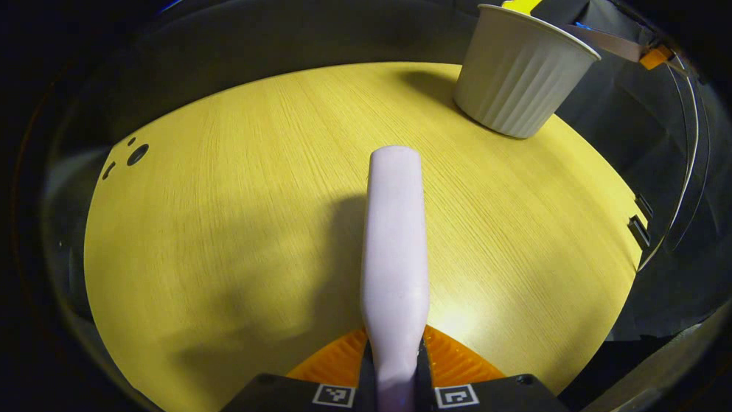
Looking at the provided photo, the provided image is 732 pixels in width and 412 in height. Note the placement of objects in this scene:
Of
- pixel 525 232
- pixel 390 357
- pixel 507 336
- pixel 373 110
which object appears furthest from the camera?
pixel 373 110

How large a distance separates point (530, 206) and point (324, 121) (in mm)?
252

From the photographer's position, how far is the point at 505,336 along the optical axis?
0.14 meters

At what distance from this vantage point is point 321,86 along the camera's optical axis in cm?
29.4

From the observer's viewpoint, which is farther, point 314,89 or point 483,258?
point 314,89

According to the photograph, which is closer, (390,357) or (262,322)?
(390,357)

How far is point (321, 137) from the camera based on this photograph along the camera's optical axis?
0.24 meters

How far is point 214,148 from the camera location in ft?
0.73

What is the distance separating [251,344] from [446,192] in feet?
0.72

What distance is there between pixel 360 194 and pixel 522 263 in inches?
6.41

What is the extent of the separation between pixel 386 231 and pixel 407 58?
0.43 metres

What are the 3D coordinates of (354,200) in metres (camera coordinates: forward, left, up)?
(0.197, 0.009, 0.005)

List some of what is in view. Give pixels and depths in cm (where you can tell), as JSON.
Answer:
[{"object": "ribbed white garbage bin", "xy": [519, 72]}, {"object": "yellow wooden desktop", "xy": [220, 231]}, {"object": "pale broom", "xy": [395, 247], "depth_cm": 11.0}]

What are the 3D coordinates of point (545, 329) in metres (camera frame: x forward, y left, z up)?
(0.136, -0.158, -0.125)

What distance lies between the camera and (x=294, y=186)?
200mm

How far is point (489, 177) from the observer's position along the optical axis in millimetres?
223

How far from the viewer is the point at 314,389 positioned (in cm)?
6.1

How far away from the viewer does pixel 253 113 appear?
256 millimetres
